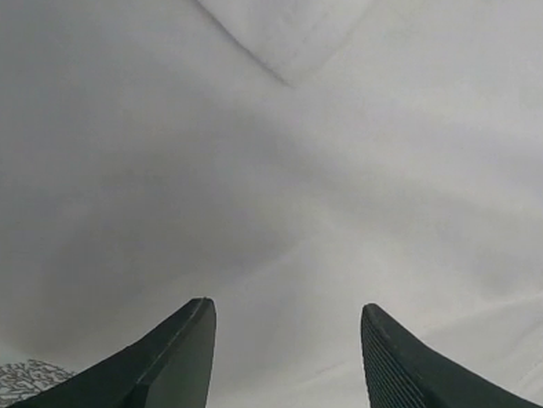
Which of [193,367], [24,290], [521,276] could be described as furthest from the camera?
[521,276]

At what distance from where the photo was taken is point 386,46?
14.6 cm

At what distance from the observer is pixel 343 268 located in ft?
0.606

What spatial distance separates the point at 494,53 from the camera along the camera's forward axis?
15.3 centimetres

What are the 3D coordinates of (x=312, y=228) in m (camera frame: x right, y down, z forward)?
(0.013, 0.008, 0.173)

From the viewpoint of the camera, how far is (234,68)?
0.142 meters

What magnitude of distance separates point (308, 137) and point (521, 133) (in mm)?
69

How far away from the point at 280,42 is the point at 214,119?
27mm

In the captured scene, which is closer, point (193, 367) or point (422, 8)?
point (193, 367)

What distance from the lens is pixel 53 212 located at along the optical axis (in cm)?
15.4

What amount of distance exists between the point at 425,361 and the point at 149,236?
9.6 cm

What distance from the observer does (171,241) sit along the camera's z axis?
16.6 centimetres

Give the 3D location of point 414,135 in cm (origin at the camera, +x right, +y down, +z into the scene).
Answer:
(4.3, -2.0, 16.2)

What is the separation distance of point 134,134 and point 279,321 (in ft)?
0.281

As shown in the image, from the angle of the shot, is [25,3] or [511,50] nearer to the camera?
[25,3]

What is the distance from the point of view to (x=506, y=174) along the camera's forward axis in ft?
0.578

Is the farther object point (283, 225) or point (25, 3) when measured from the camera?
point (283, 225)

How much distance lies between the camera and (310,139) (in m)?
0.157

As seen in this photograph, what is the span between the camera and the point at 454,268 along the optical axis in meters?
0.194

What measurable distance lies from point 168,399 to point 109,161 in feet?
0.249

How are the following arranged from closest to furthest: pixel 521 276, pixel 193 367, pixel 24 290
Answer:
pixel 193 367 < pixel 24 290 < pixel 521 276

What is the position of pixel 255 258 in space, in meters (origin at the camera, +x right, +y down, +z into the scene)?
(-0.005, 0.018, 0.176)

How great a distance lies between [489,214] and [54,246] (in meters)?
0.141
